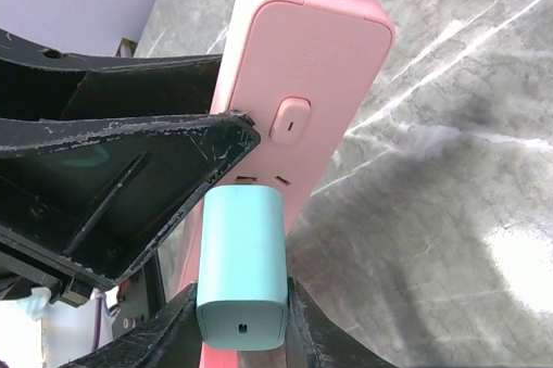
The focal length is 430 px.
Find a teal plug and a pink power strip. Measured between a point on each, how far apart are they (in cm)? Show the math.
Teal plug: at (242, 253), depth ≈ 12.6 cm
Pink power strip: at (310, 41), depth ≈ 12.1 cm
Difference across the image ≈ 6.3 cm
Depth difference = 12.6 - 12.1 = 0.5 cm
Total distance = √(difference across the image² + depth difference²) = √(6.3² + 0.5²) = 6.3 cm
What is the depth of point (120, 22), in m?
0.542
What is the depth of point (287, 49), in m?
0.122
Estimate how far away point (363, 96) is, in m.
0.134
